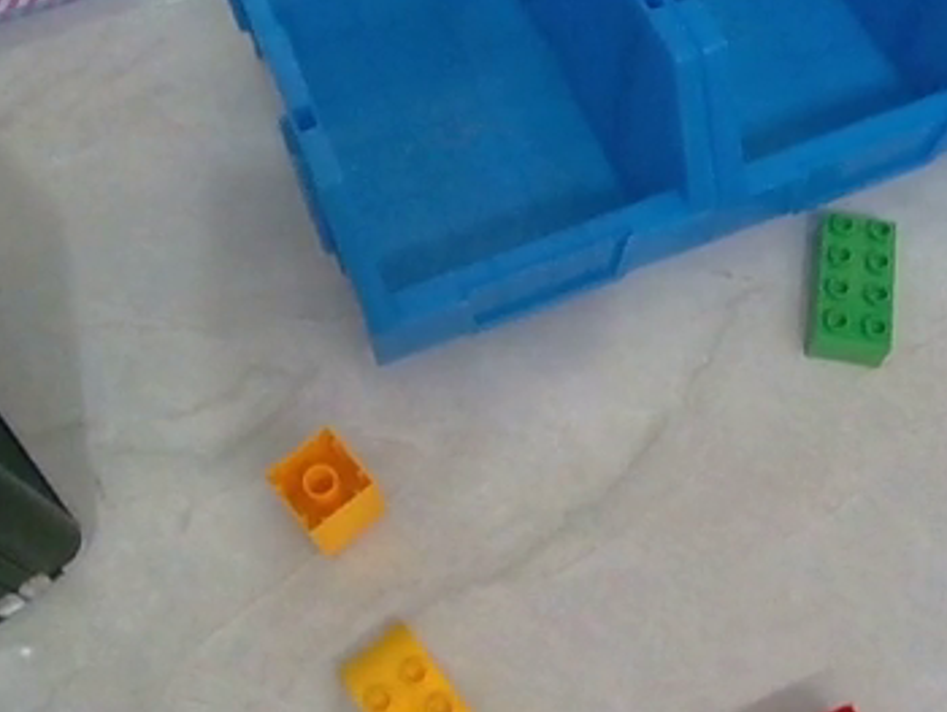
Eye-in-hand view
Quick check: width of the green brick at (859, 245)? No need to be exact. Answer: 3 centimeters
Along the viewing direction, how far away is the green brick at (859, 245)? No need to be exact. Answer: That's 47 centimeters.
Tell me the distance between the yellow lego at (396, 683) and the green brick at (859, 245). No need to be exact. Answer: About 27 centimeters.
